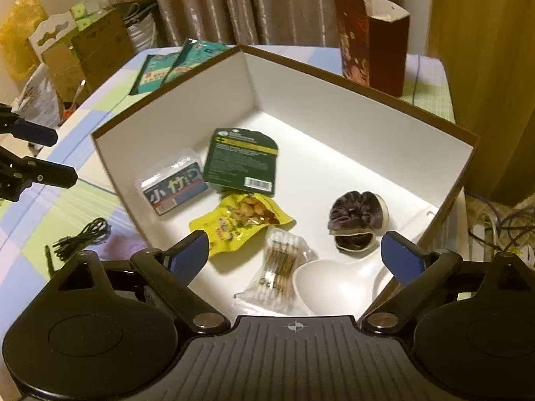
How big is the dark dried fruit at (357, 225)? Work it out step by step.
Physical size ≈ 6.1 cm
Edge pixels: (357, 191), (357, 252)
Size in pixels = 252 − 191 = 61 px
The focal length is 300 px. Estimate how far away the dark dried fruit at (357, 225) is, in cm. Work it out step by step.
Depth = focal length × physical size ÷ size in pixels = 300 × 6.1 ÷ 61 = 30.0 cm
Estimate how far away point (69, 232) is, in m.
0.337
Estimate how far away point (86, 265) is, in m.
0.069
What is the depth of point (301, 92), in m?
0.365
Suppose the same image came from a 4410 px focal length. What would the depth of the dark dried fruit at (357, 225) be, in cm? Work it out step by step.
Depth = focal length × physical size ÷ size in pixels = 4410 × 6.1 ÷ 61 = 441.0 cm
